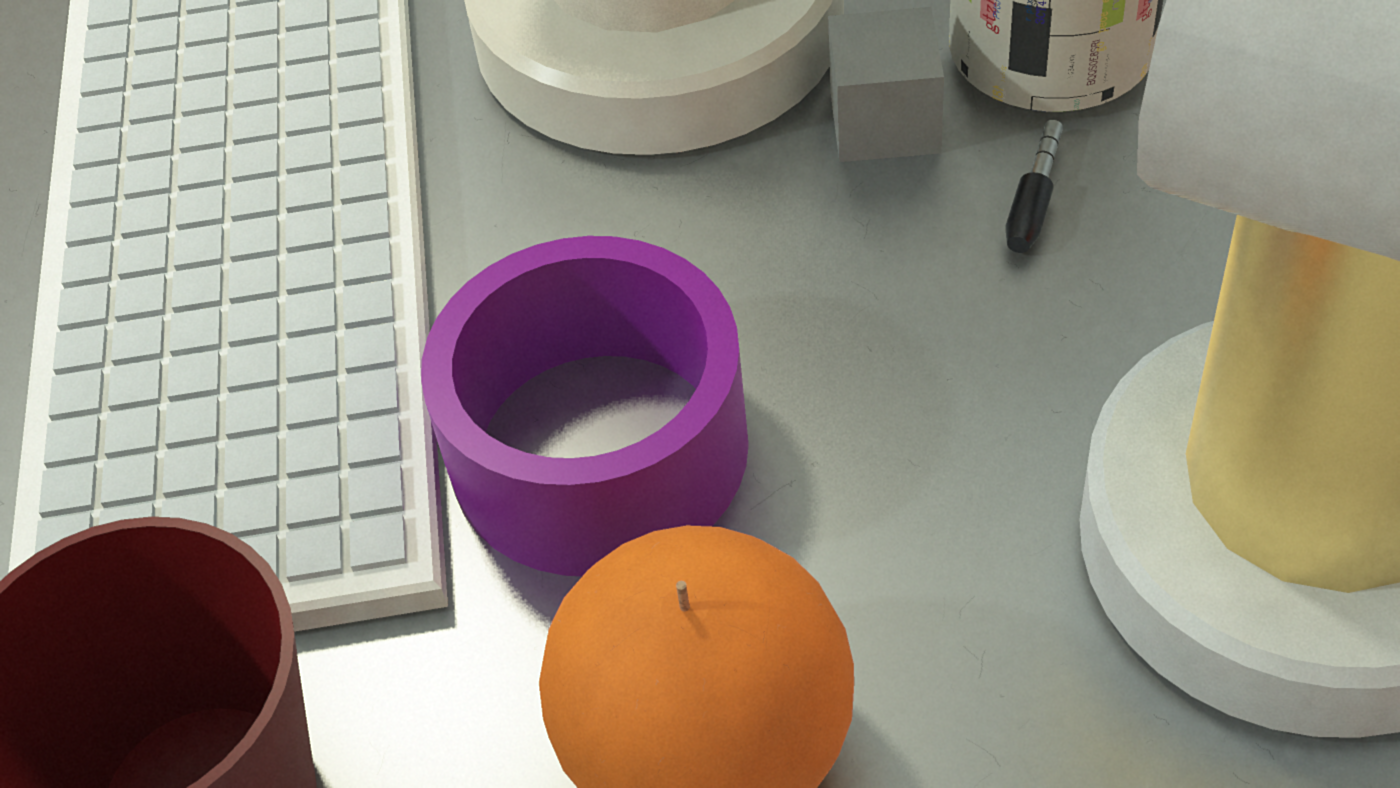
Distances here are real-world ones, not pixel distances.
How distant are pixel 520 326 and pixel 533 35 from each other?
127 mm

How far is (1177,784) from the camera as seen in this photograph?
1.649 feet

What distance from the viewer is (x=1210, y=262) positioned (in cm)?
61.5

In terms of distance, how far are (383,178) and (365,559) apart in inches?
6.20

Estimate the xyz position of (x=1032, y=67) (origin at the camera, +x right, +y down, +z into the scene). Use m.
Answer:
(0.114, -0.112, 0.641)

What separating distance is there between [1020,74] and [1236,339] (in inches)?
8.41

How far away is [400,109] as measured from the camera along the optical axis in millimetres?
671

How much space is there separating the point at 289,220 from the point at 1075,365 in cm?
26.8

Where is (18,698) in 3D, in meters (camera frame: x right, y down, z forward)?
(-0.178, 0.080, 0.487)

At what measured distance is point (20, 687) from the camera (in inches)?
19.20

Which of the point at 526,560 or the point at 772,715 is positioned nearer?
the point at 772,715

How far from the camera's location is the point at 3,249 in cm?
66.3

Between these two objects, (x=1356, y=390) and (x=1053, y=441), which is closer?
(x=1356, y=390)

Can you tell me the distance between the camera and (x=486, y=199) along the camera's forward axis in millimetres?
659

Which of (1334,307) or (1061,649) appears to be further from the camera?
(1061,649)

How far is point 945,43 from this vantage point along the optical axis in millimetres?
690

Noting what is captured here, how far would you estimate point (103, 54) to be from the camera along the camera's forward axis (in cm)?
69.8
